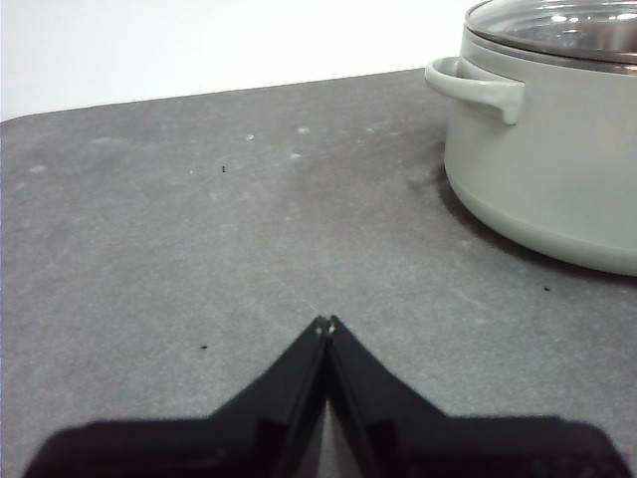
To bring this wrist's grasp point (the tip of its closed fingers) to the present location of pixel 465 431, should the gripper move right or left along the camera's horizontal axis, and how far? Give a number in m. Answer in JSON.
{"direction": "right", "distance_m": 0.017}

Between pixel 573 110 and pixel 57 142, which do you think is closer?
pixel 573 110

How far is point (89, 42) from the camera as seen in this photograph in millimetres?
628

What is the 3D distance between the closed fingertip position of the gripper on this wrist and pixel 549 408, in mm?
153

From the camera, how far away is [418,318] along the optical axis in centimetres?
27.8

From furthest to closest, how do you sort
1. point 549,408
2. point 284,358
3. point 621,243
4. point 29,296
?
point 29,296 > point 621,243 > point 549,408 > point 284,358

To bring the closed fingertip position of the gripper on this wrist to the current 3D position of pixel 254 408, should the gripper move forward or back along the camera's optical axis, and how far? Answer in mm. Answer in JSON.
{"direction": "back", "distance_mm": 52}

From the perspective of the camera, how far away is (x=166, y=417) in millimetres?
233

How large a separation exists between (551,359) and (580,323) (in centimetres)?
3.7

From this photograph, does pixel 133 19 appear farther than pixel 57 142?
Yes

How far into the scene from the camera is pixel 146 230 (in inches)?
14.88

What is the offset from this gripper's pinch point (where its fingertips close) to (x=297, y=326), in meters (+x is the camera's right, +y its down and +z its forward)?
(-0.018, 0.027, 0.147)

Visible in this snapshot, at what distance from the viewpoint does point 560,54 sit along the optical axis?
9.48 inches

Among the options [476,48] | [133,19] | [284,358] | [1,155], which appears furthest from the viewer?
[133,19]

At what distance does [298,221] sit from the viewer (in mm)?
376

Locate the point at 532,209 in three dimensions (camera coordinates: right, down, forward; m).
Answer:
(0.129, -0.019, 0.283)

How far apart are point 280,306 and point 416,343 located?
0.090 m

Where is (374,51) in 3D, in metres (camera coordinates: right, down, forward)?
(0.076, -0.295, 0.710)

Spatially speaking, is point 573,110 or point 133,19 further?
point 133,19

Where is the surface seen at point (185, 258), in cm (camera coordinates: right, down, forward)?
(-10.6, 1.4, 34.3)

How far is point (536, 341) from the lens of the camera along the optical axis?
25.8cm

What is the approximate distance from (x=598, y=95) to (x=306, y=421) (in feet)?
0.753

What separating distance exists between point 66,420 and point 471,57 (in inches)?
12.50

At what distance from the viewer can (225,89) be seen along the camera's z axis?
696 millimetres

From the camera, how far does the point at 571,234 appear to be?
27.3 cm

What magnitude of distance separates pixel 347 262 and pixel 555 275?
0.458 feet

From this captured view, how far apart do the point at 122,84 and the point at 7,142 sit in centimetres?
17.6
